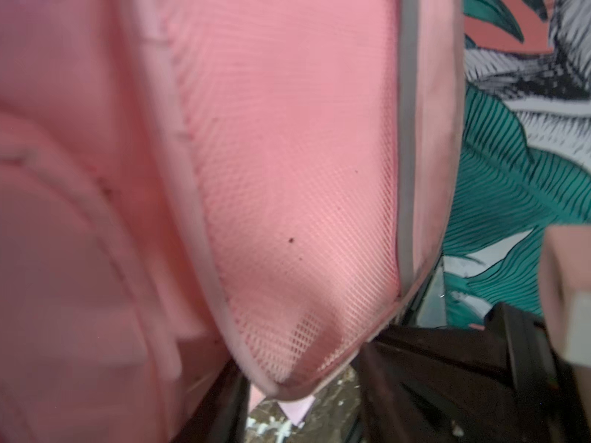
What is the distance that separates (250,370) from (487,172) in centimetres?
55.0

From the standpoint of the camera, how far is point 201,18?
0.162ft

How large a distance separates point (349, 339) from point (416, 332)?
4.6 centimetres

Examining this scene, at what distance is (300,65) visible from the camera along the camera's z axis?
0.218 ft

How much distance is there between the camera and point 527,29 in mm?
345

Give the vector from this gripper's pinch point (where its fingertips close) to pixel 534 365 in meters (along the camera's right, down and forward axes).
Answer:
(0.109, 0.014, 0.018)

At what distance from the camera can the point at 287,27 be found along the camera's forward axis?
0.06m

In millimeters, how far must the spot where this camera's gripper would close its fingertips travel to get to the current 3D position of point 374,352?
28

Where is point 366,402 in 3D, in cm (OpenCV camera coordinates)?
(1.9, 4.5, 6.8)

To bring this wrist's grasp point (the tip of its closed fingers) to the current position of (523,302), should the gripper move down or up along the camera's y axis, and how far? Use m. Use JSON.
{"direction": "down", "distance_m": 0.115}

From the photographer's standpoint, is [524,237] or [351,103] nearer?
[351,103]

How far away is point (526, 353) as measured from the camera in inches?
4.63

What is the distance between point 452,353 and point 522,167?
1.517 ft

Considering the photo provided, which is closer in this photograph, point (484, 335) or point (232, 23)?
point (232, 23)

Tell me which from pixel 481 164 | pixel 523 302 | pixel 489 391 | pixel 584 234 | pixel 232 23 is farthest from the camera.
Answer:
pixel 523 302

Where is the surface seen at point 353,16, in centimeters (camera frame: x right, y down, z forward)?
(1.8, -6.0, 7.5)

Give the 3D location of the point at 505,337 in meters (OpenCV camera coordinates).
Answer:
(0.106, 0.055, 0.124)

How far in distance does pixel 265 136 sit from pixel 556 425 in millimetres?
155

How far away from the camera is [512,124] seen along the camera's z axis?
0.40 m

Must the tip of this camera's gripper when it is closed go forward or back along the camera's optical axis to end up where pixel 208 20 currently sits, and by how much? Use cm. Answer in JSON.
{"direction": "back", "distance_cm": 4.5}

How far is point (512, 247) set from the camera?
1.609 feet

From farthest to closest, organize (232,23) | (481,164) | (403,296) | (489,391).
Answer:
1. (481,164)
2. (403,296)
3. (489,391)
4. (232,23)

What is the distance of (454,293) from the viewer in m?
0.63

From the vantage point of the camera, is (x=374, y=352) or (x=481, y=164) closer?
(x=374, y=352)

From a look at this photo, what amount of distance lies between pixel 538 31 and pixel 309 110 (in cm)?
49.2

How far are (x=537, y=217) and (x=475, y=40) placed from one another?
1.017 feet

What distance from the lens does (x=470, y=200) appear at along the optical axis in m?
0.50
